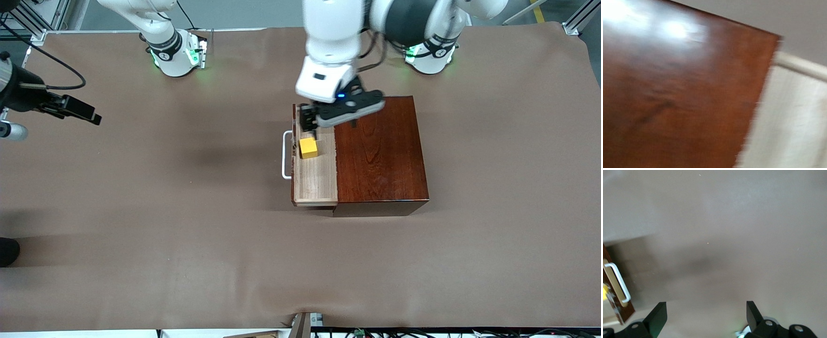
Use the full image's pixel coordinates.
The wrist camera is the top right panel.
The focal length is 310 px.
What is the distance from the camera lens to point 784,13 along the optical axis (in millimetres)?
559

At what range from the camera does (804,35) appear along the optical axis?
0.551m

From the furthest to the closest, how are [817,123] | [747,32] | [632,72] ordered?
[817,123]
[632,72]
[747,32]

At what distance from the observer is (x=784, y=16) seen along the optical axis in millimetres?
559

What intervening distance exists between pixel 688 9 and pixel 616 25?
88 mm

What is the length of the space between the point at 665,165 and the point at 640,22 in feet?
0.552

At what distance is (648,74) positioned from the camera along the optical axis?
0.379m

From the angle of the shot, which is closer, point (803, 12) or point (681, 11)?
point (681, 11)

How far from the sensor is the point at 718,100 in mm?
361

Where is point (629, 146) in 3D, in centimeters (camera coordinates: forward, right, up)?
(38.0, -9.6, -7.2)

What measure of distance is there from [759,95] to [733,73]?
0.039 m

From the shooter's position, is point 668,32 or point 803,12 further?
point 803,12

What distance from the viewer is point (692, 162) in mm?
365

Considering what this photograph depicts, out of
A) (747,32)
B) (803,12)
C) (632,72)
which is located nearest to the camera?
(747,32)

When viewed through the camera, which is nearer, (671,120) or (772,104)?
(671,120)

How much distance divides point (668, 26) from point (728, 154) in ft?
0.536

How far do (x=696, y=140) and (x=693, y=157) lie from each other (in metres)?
0.019

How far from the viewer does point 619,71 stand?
385 millimetres

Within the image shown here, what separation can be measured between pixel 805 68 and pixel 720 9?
9.41 inches

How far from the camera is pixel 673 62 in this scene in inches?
14.70

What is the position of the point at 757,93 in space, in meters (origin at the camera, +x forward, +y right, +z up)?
(0.353, 0.049, -0.011)

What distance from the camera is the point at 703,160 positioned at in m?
0.362

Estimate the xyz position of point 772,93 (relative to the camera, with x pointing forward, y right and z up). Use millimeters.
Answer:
(435, 81, -14)
